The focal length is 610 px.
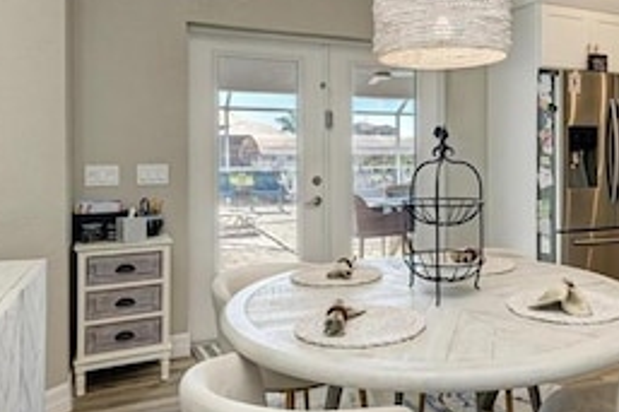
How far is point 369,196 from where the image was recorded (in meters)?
4.29

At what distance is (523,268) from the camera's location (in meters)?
2.12

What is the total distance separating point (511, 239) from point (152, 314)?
2357 mm

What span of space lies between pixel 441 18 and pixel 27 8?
200 cm

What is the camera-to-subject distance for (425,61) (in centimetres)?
195

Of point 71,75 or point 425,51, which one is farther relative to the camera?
point 71,75

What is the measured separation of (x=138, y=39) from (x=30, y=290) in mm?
1930

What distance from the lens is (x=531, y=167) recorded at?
3.95 metres

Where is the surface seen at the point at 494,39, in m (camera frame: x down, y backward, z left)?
(-0.49, -1.68, -0.55)

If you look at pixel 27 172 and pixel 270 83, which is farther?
pixel 270 83

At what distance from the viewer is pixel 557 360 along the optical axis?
4.16 ft

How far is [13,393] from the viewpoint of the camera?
195 cm

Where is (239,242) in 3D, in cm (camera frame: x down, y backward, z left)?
(21, -413, 40)

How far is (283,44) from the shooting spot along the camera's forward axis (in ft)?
13.4

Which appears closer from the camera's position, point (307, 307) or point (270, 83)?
point (307, 307)

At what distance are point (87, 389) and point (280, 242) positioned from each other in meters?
1.36

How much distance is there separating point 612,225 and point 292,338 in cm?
324

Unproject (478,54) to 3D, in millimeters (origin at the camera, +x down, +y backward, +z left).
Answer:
(-492, -1862, -551)

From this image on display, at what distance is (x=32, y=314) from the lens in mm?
2280

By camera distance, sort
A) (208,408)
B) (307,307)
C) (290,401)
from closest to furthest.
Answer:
1. (208,408)
2. (307,307)
3. (290,401)

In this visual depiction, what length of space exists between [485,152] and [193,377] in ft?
11.6

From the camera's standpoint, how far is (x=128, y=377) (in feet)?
11.7

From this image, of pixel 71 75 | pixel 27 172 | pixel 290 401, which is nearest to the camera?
pixel 290 401
